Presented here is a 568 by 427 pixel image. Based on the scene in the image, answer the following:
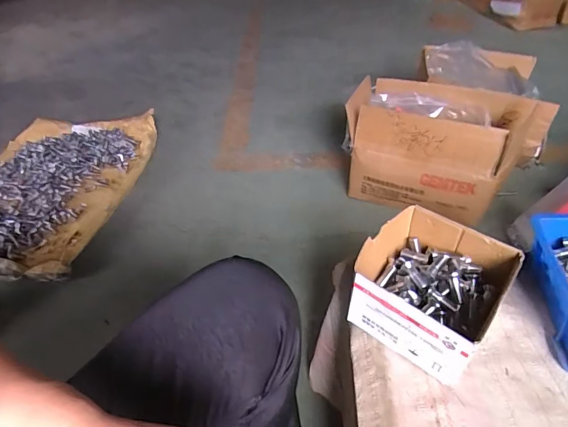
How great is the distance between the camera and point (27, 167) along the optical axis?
4.347 feet

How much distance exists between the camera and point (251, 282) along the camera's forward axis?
377 mm

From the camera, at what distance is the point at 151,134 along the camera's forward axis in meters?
1.44

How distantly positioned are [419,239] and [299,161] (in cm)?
89.8

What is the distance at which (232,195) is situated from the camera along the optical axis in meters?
1.22

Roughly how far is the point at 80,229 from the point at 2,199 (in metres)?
0.32

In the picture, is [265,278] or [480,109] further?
[480,109]

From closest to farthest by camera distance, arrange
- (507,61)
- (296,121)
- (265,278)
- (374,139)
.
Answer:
(265,278)
(374,139)
(507,61)
(296,121)

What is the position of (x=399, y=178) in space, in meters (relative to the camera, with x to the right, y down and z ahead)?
(0.295, -0.090, 1.030)

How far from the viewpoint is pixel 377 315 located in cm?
42.6

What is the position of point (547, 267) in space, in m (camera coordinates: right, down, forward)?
(0.312, 0.064, 0.476)

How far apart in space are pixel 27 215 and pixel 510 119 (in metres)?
1.37

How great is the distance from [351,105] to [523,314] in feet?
2.28

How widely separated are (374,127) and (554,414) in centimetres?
74.7

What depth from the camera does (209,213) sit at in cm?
115.4

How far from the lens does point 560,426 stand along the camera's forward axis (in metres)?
0.38

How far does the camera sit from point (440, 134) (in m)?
0.95

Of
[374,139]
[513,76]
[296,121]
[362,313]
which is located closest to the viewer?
[362,313]

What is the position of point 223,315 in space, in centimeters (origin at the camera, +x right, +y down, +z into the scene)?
(-5.5, 9.2, 36.1)

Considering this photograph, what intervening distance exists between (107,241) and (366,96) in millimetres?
783

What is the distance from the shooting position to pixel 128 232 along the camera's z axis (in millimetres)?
1098

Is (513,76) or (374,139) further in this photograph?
(513,76)

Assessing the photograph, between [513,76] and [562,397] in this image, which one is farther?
[513,76]
